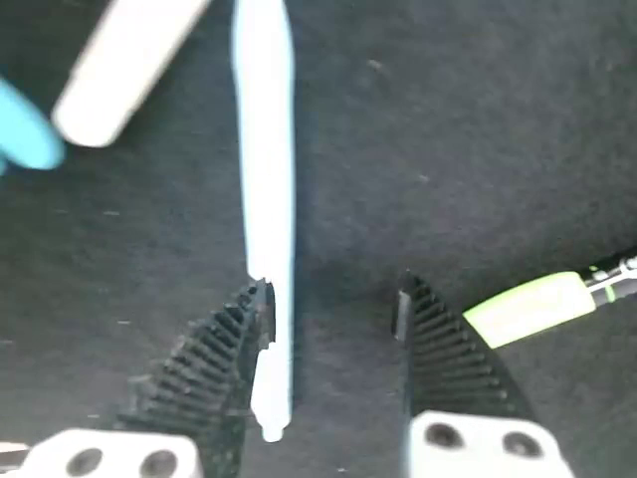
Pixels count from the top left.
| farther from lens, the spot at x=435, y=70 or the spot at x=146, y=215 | the spot at x=146, y=215 |
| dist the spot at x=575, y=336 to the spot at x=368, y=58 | 109 mm |
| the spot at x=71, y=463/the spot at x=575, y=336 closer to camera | the spot at x=71, y=463 |
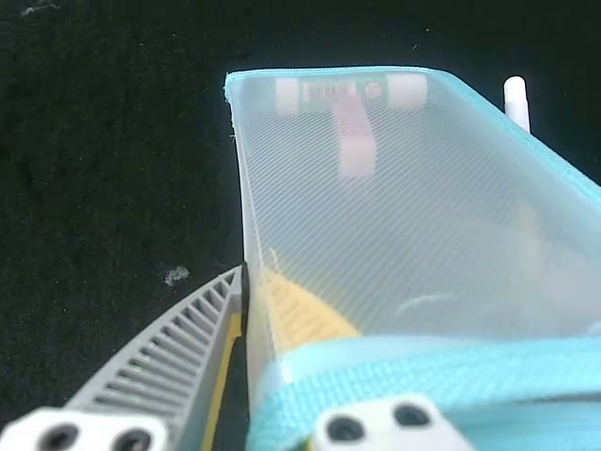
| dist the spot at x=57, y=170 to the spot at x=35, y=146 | 19 mm |
